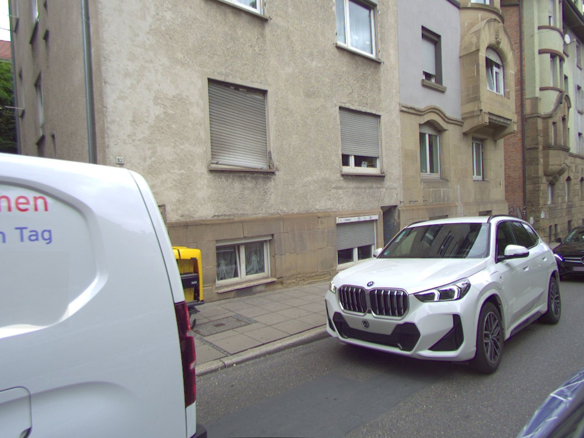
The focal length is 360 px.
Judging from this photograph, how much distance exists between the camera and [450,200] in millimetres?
13537

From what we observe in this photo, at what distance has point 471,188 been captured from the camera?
48.2 feet

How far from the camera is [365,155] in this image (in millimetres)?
11598

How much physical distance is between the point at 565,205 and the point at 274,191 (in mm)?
23536

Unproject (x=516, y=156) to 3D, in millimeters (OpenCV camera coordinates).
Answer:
(12816, -3450, 21488)

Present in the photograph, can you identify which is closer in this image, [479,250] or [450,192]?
[479,250]

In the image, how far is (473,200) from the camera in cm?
1484

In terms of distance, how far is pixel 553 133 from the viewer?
820 inches

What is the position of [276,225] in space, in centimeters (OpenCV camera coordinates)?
(-33, 14, 781)

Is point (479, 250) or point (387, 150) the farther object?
point (387, 150)

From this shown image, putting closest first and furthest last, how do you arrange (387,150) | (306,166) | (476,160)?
1. (306,166)
2. (387,150)
3. (476,160)

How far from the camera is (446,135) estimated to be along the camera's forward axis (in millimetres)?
13549

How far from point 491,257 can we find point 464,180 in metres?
11.1

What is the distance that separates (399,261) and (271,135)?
442cm

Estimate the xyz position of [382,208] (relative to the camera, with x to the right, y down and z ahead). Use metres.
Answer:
(2.58, -0.28, 10.50)

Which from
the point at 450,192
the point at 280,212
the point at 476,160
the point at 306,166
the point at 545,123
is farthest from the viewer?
the point at 545,123

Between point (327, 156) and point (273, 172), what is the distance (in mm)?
1866

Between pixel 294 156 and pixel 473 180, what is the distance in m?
9.73

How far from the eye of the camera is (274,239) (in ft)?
25.7

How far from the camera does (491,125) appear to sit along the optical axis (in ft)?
52.1

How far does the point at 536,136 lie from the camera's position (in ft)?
67.9

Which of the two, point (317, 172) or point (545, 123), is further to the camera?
point (545, 123)

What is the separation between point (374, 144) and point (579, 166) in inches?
917
